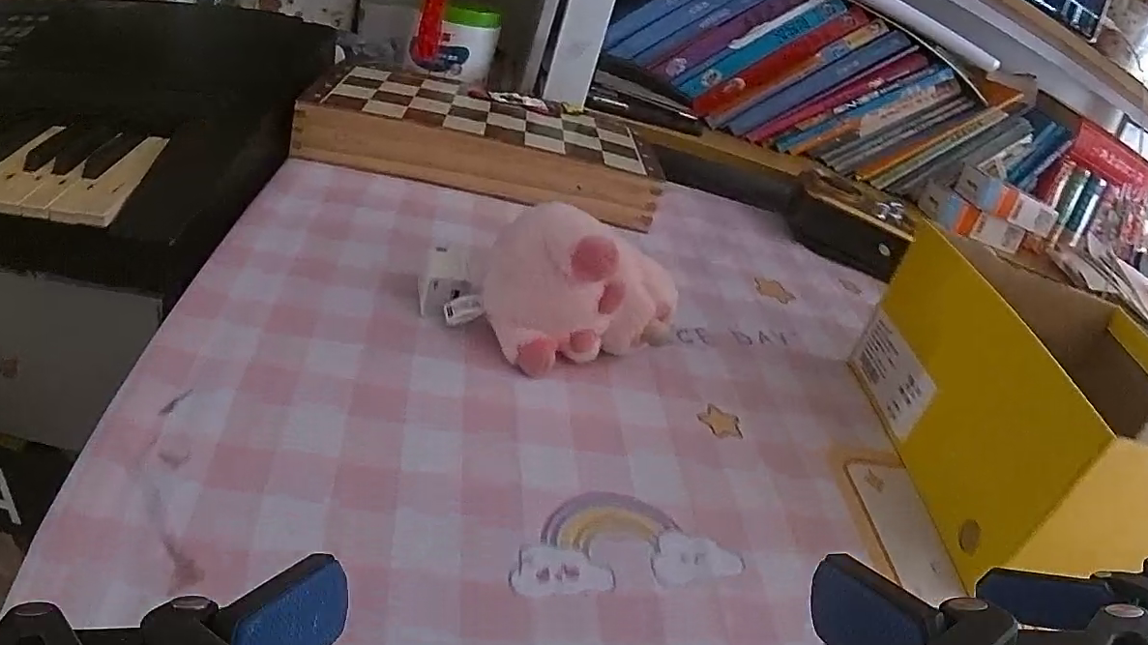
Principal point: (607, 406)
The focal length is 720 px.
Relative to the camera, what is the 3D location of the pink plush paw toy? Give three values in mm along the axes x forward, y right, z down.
348, 2, -44
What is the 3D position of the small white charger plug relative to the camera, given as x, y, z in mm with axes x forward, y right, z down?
376, -68, -53
